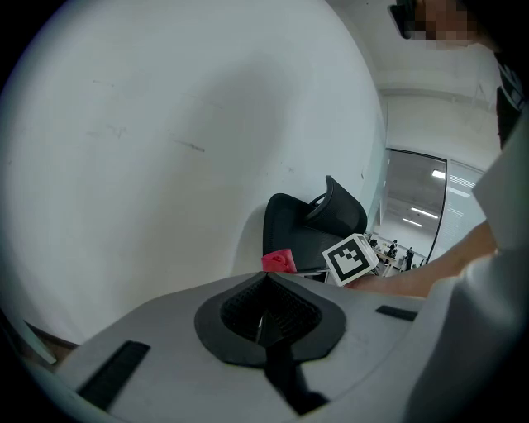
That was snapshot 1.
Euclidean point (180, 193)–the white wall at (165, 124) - 14.2 cm
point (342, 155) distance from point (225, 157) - 60.4 cm
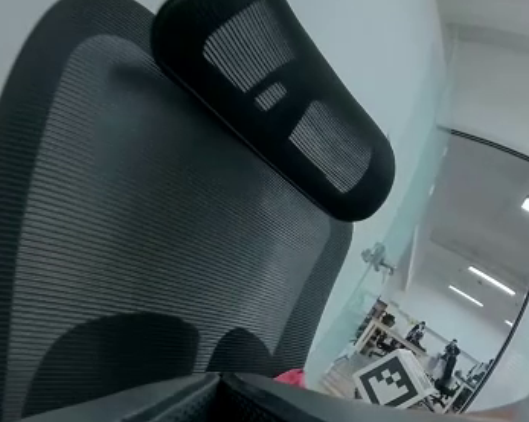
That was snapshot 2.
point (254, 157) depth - 27.4 cm
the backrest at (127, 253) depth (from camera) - 17.0 cm
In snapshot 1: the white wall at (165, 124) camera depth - 17.0 cm
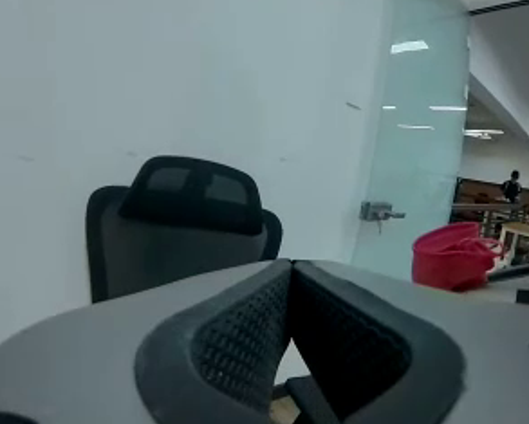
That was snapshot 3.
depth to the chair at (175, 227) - 73.4 cm
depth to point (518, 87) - 232.1 cm
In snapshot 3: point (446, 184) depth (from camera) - 139.1 cm
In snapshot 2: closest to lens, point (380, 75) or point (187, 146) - point (187, 146)
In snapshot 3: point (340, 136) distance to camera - 102.7 cm
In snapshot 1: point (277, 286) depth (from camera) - 8.7 cm
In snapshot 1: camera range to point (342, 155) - 56.4 cm
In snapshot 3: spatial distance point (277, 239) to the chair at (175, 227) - 29.0 cm
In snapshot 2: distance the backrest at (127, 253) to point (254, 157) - 17.5 cm
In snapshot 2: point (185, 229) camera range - 21.1 cm
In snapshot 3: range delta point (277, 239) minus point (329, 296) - 74.0 cm
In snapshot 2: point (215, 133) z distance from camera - 23.9 cm
